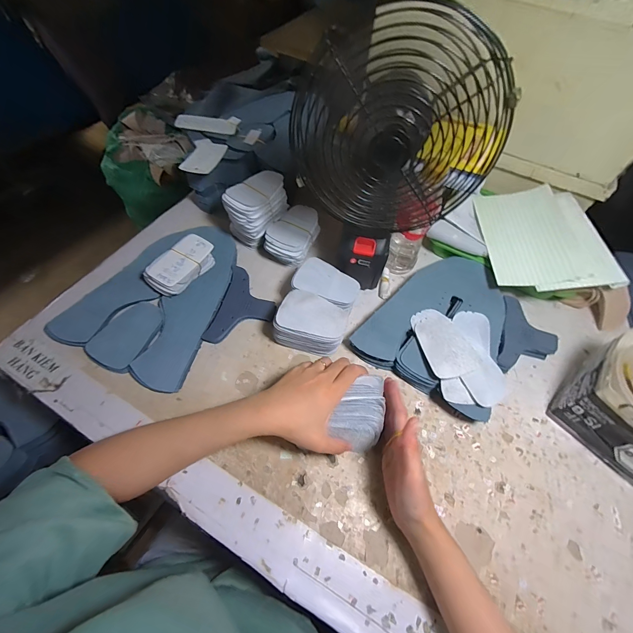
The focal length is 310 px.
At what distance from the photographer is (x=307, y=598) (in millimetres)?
306

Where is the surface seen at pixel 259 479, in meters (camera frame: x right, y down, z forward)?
(-0.069, 0.196, 0.361)

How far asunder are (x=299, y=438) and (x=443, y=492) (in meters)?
0.195

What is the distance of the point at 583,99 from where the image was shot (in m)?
0.467

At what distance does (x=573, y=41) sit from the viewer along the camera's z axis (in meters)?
0.434

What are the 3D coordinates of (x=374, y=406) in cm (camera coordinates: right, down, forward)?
(6.6, 10.4, 35.3)

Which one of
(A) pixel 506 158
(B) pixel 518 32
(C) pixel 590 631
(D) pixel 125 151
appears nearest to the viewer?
(C) pixel 590 631

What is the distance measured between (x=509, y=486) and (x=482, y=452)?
45mm

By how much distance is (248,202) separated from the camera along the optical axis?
0.479 meters

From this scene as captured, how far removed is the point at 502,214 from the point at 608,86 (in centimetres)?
19.4

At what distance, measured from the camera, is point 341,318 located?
0.429 metres

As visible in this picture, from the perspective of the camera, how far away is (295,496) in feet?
1.160

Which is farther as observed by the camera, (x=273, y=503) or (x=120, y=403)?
(x=120, y=403)

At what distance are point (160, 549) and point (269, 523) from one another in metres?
0.255

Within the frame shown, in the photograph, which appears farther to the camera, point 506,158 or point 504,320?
point 506,158

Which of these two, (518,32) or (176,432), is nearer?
(176,432)

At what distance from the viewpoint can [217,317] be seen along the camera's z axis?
0.468 m

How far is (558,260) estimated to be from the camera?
0.481 m

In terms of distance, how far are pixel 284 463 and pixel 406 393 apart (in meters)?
0.190

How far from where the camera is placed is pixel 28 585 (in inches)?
7.54

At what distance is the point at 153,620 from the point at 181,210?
1.982ft

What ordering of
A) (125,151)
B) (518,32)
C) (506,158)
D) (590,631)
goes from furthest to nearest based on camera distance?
(125,151), (506,158), (518,32), (590,631)

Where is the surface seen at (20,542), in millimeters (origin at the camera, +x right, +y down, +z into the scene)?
(-203, 155, 202)
